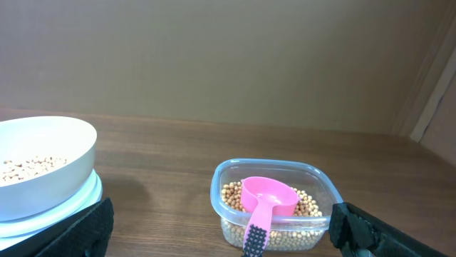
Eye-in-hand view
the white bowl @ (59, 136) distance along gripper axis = 24 cm.
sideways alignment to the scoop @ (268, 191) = Right 6 cm.
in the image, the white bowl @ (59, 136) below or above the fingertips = Above.
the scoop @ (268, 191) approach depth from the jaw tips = 19 cm.
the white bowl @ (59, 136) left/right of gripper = Left.
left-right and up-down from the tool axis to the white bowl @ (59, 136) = Left 26 cm, then down 9 cm.
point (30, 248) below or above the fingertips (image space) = Below.
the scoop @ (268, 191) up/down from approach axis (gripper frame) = Down 14 cm.
